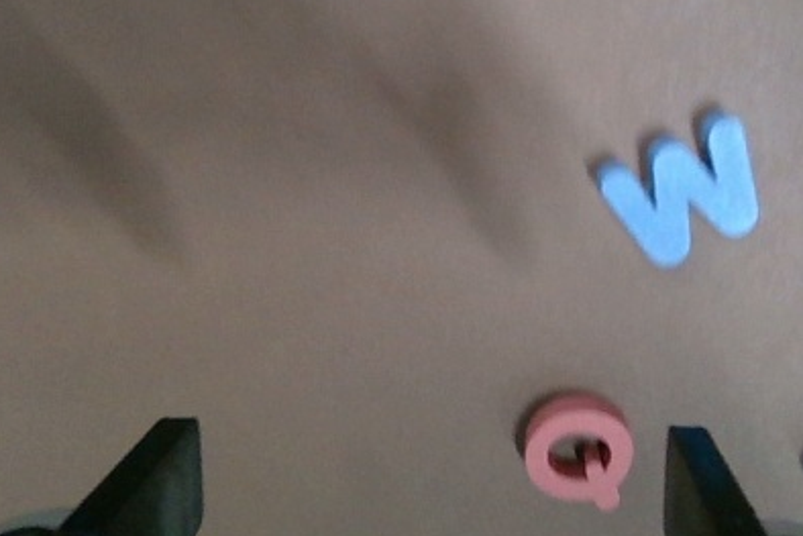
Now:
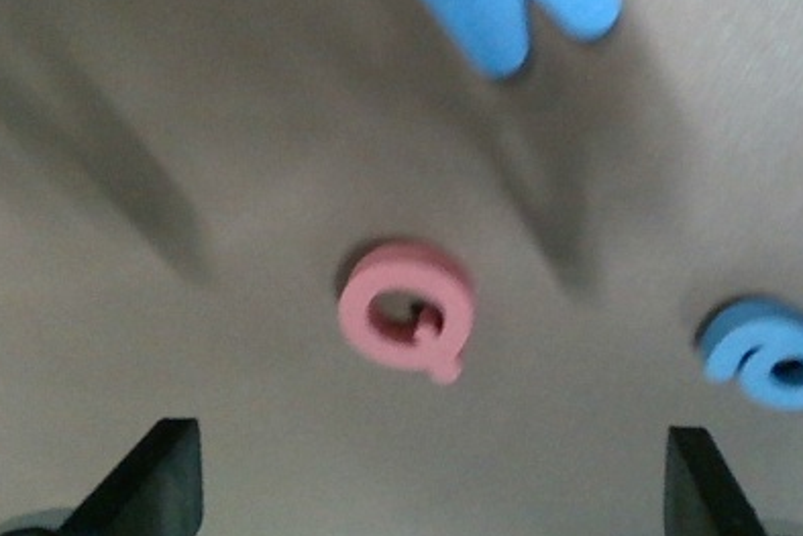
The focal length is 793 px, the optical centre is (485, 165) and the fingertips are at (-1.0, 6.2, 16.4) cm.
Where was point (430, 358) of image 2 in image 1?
[595, 490]
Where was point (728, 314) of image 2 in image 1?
out of view
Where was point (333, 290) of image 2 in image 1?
[515, 435]
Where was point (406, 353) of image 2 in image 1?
[576, 486]
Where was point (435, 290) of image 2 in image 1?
[604, 433]
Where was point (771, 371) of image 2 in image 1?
out of view
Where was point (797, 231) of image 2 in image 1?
out of view
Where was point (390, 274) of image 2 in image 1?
[570, 422]
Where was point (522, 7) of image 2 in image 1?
[687, 217]
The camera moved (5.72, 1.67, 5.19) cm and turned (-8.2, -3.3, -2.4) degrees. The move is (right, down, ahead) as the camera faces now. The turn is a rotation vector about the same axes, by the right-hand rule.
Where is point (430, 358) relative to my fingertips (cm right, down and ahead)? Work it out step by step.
In image 1: (595, 490)
Lens distortion: small
Without the rotation = (595, 490) rotated by (8.2, 3.3, 2.4) degrees = (625, 371)
Disparity in x = 625 - 430 = 195 px
Pixels from centre = 625 - 485 = 140 px
Depth = (focal length · move right - pixels from centre · move ahead) / disparity = (793 · 5.72 - 140 · 5.19) / 195 = (4535.96 - 726.6) / 195 = 3809.36 / 195 = 19.5 cm
Right of the camera = (x - centre x) · depth / focal length = (430 - 485) · 19.5 / 793 = -1.4 cm
Down from the camera = (y - centre y) · depth / focal length = (358 - 165) · 19.5 / 793 = 4.7 cm
From the fingertips = (right, down, depth) - fingertips = (-1.4, 4.7, 19.5) - (-1.0, 6.2, 16.4) = (-0.4, -1.5, 3.1) cm
Between the fingers? no
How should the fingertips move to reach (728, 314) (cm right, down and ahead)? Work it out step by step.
In image 1: out of view, so can't triangulate
Estimated depth ≈ 18.9 cm
Right of the camera = (x - centre x) · depth / focal length = (728 - 485) · 18.9 / 793 = 5.8 cm
Down from the camera = (y - centre y) · depth / focal length = (314 - 165) · 18.9 / 793 = 3.6 cm
From the fingertips = (right, down, depth) - fingertips = (5.8, 3.6, 18.9) - (-1.0, 6.2, 16.4) = (6.8, -2.6, 2.5) cm
Between the fingers? no
